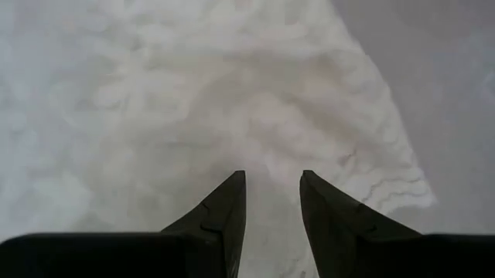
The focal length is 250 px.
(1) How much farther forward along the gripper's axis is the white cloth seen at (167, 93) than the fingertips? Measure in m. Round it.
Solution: 0.05 metres
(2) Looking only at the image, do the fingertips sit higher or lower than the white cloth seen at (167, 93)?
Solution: lower
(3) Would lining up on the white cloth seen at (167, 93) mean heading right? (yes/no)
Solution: no
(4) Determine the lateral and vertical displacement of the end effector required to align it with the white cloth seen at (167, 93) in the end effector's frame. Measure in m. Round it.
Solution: 0.06 metres to the left / 0.03 metres up
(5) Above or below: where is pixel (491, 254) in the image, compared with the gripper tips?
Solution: below
